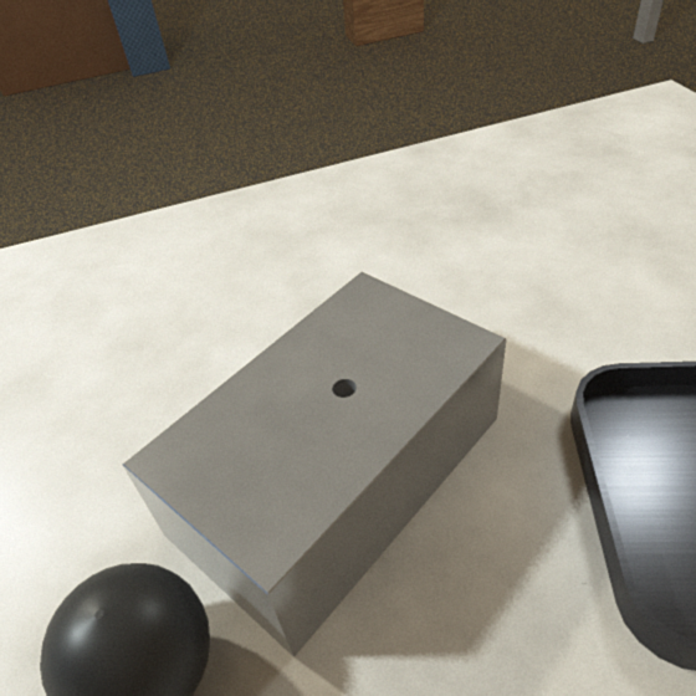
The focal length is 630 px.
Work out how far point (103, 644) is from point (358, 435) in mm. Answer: 111
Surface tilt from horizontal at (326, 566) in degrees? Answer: 90
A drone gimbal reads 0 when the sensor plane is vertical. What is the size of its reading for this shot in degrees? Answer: 45
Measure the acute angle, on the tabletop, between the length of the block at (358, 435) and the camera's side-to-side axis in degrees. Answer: 49
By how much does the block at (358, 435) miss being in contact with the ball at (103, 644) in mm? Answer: 11
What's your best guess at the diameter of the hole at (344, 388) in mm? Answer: 10
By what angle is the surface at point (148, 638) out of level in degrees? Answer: 37
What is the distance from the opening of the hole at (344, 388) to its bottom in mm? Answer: 8
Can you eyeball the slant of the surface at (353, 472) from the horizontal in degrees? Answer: 0
